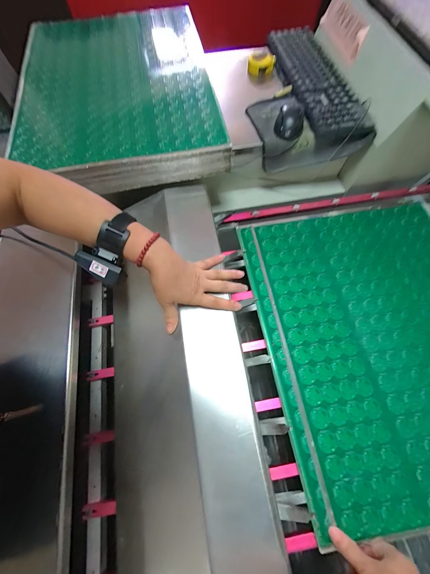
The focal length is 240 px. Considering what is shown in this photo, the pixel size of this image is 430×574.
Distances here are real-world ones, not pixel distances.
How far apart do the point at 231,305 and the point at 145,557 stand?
361mm

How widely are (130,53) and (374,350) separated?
80.0cm

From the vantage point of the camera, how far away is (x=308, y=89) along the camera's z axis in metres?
0.550

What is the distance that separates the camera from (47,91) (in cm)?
47.8

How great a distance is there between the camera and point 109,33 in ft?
1.875

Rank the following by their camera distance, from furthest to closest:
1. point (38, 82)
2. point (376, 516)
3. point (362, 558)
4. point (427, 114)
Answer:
point (38, 82), point (427, 114), point (376, 516), point (362, 558)

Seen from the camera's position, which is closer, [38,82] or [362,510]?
[362,510]

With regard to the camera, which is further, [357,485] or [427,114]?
[427,114]

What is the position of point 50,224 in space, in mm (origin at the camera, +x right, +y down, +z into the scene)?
(-216, -83, 304)

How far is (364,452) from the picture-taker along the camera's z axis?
1.254 ft

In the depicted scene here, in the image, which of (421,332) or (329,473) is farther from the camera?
(421,332)

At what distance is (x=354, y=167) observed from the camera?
571 millimetres

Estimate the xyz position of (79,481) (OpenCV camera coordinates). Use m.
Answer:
(-0.232, 0.331, 0.409)

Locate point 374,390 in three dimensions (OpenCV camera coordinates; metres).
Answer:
(0.272, 0.176, 0.413)

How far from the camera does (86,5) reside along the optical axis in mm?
981

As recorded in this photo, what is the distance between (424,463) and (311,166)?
0.598 metres

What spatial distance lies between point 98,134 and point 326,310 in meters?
0.548

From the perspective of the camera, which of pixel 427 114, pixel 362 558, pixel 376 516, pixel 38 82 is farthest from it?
pixel 38 82

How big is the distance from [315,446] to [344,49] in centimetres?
88.0

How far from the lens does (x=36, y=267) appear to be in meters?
0.456

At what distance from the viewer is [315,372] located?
42.4cm

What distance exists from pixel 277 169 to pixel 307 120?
11.1cm

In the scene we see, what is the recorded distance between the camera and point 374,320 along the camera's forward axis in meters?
0.458
